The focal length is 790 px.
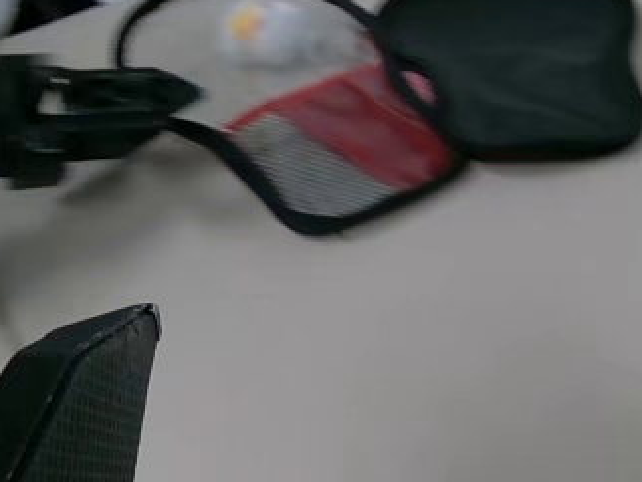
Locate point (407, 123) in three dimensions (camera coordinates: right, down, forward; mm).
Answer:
(52, -69, 463)

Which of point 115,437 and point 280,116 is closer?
point 115,437

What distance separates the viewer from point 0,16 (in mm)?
420

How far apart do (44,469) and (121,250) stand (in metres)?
0.359

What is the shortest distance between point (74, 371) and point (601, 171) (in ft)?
1.246

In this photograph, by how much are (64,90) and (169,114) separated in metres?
0.057

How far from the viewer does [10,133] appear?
1.316 feet

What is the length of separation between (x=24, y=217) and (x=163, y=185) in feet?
0.268

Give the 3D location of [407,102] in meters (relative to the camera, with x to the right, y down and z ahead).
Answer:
(0.053, -0.084, 0.473)

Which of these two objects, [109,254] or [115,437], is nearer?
[115,437]

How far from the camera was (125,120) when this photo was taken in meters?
0.424

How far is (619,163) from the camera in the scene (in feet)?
1.352

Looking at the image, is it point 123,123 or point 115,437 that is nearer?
point 115,437

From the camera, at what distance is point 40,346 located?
0.081m

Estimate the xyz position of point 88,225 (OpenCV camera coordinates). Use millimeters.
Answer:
(-130, -9, 439)

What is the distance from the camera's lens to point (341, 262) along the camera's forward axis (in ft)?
1.253

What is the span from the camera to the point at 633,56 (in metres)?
0.481

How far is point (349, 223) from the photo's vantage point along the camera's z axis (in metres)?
0.400

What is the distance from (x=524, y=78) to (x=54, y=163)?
280mm

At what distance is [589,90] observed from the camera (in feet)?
1.489

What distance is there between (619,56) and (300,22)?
22.2 cm
